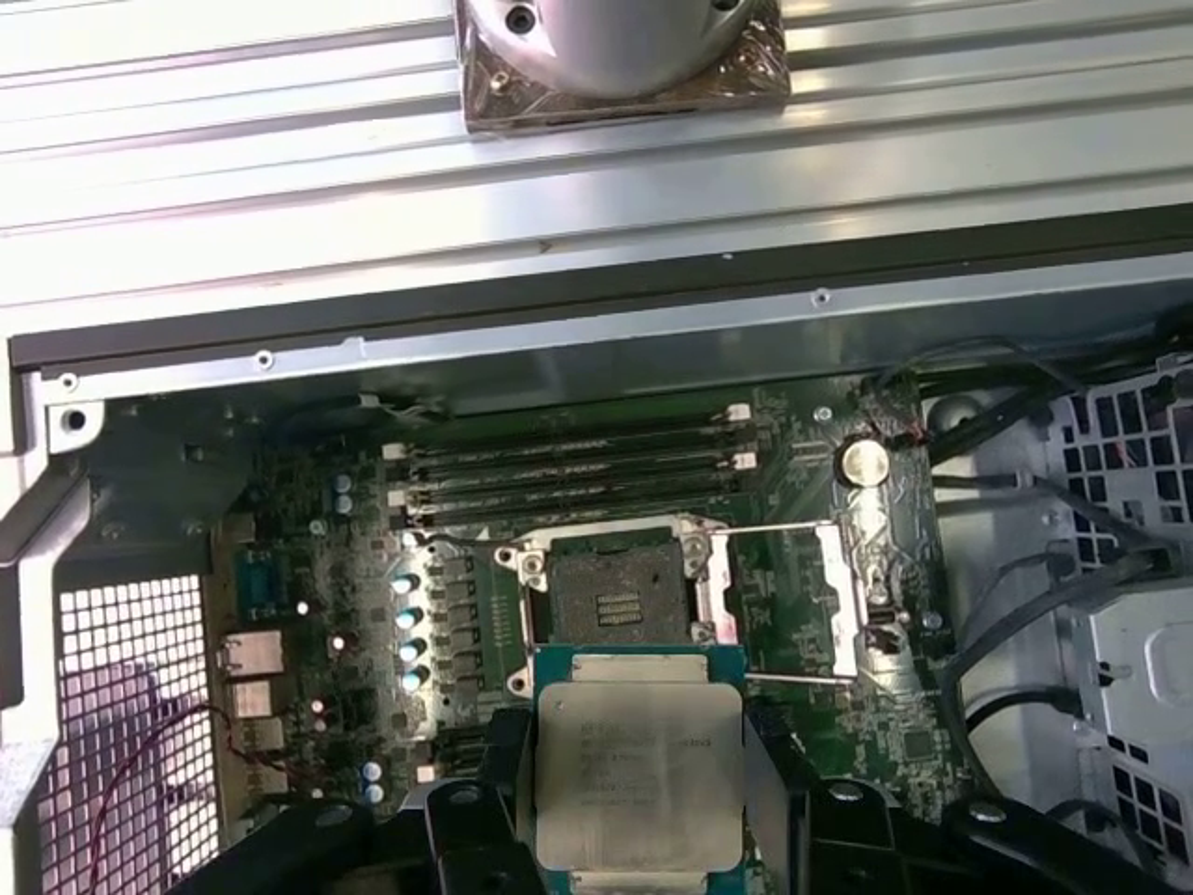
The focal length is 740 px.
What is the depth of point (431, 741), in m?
0.311
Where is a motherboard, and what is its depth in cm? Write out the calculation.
Location: (424, 545)
Endpoints: (235, 598), (946, 598)
Span in pixels = 946 - 235 = 711 px
Physical span ≈ 30.6 cm
Depth = focal length · physical span / span in pixels = 740 · 30.6 / 711 = 31.8 cm
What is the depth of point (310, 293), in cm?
36.3
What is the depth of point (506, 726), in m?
0.150
